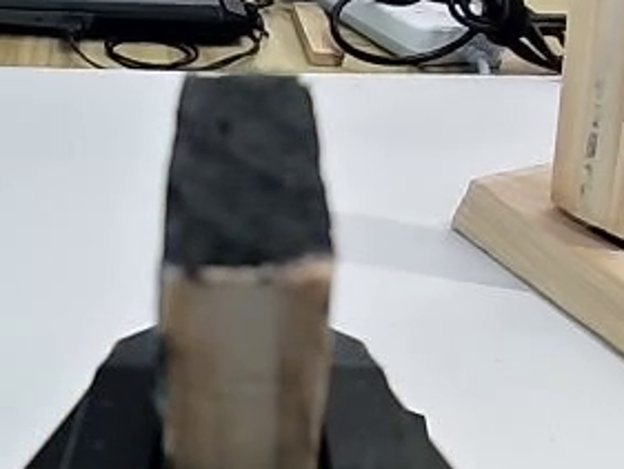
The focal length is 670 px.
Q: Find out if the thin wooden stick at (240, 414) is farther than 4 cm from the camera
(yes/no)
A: Yes.
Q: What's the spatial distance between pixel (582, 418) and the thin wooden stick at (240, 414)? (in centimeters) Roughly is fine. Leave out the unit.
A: 20
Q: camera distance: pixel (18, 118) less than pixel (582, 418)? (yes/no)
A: No.
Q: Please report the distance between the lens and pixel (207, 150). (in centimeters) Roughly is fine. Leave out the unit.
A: 6
